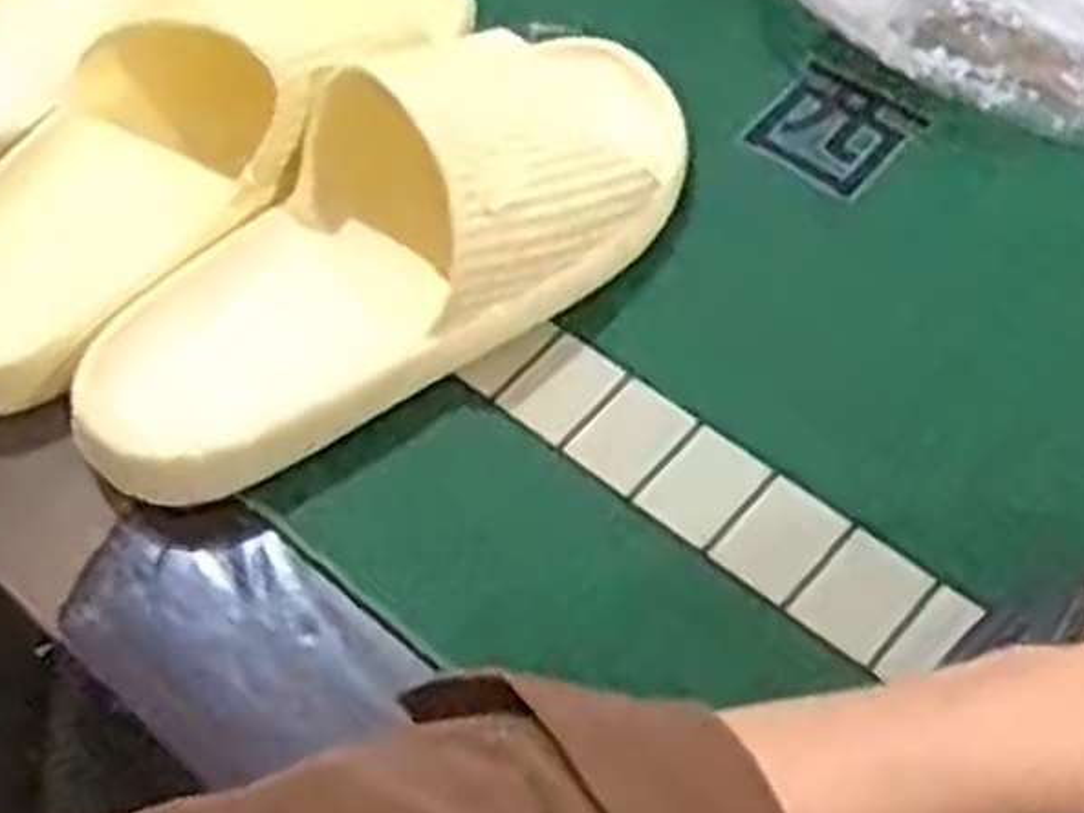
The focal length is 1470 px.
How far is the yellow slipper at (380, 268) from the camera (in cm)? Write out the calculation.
Edge pixels: (72, 434), (675, 94)
True size across the view ≈ 24.0 cm
Size in pixels = √((675 − 72)² + (434 − 94)²) = 692 px
Depth = focal length × true size / size in pixels = 1470 × 24.0 / 692 = 51.0 cm
